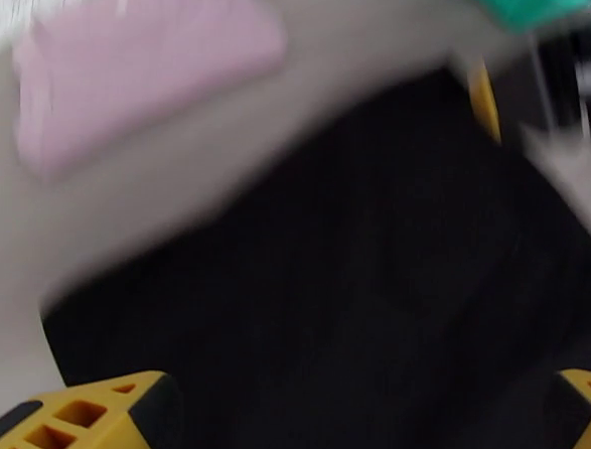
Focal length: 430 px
Of pixel column 436, row 222 and pixel column 446, row 422, the more remote from the camera is pixel column 436, row 222.
Of pixel column 580, row 134 and pixel column 33, row 167, the more remote from the camera is pixel column 33, row 167.
Pixel column 442, row 204 is at a depth of 35cm.
From the lens, pixel column 292, row 178 is about 34cm away.
